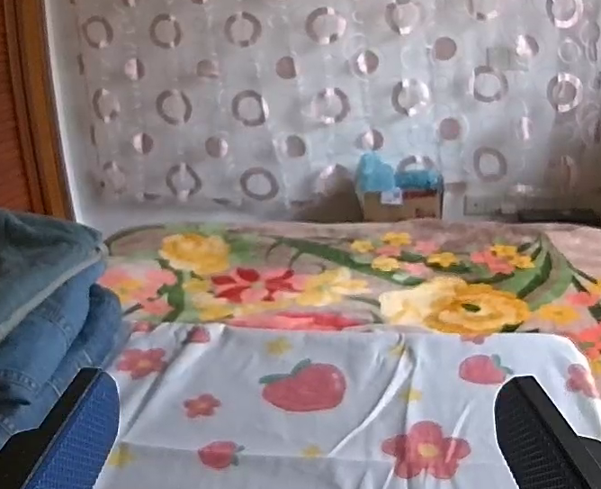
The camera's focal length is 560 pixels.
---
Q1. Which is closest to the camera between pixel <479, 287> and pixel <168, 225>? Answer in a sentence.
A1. The closer one is pixel <479, 287>.

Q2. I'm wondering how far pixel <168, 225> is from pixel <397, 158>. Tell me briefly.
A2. About 0.98 m.

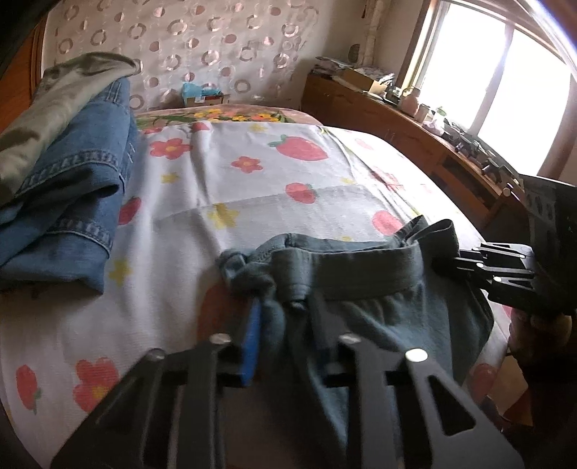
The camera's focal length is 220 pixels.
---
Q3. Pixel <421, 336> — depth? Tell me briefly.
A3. Maybe 0.12 m.

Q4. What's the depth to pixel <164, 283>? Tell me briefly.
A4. 0.12 m, roughly.

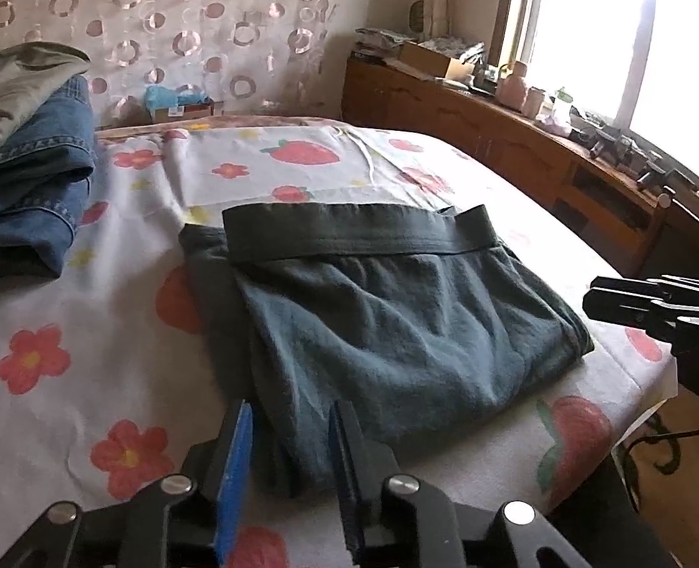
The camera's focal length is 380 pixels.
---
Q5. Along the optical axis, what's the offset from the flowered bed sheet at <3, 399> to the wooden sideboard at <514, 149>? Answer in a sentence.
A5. That's about 1.23 m.

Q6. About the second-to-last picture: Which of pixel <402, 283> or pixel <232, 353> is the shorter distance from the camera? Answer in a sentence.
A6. Pixel <232, 353> is nearer.

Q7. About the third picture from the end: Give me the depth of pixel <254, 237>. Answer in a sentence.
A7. That's 1.56 m.

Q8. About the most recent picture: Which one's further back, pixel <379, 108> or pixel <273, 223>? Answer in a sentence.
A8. My answer is pixel <379, 108>.

